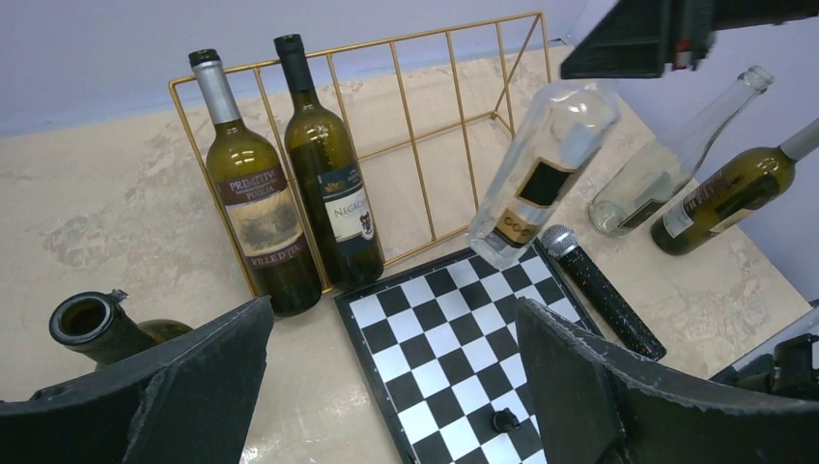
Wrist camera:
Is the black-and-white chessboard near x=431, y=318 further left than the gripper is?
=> No
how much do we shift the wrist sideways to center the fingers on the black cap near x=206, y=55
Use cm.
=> It's 19.2 cm to the left.
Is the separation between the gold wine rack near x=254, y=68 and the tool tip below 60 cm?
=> Yes
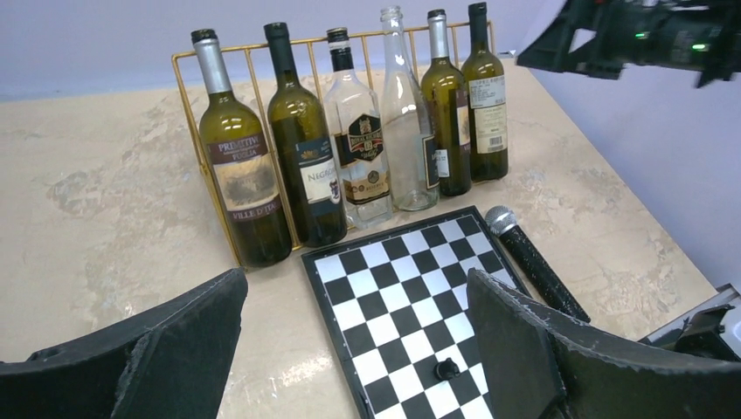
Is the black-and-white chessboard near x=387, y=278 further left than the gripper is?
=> No
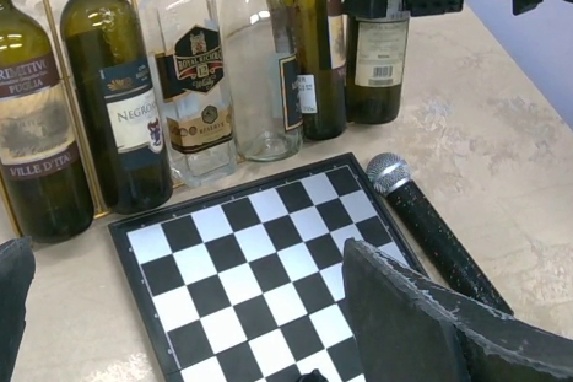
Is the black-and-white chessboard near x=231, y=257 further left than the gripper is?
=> No
